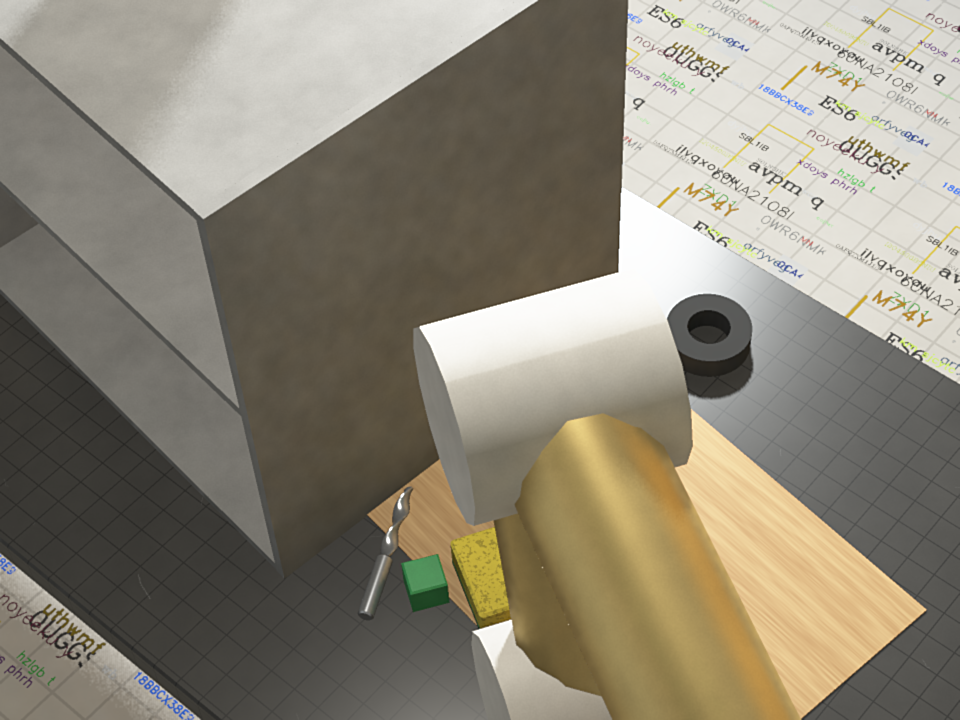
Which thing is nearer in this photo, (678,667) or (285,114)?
(678,667)

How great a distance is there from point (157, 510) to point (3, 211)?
28.8cm

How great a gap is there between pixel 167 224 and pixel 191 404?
0.181m

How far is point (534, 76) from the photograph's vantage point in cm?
114.6

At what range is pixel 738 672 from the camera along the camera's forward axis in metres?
0.832

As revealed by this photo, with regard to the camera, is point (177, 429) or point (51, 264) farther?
point (51, 264)

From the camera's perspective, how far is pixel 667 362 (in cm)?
88.8

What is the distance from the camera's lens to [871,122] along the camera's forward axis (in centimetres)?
240.0

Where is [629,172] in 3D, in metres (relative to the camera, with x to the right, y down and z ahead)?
(0.186, -0.233, 2.362)

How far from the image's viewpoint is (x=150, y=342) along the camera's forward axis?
1.417 metres

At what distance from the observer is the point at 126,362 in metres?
1.407

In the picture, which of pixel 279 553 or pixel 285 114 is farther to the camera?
pixel 279 553

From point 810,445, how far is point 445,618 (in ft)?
0.956

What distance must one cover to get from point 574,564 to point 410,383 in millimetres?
412

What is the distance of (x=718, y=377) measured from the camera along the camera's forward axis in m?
1.390

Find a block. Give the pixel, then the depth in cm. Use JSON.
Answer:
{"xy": [425, 583], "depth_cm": 126.0}

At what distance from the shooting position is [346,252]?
111.8cm

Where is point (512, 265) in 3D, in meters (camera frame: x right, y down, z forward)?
(0.022, -0.063, 1.262)
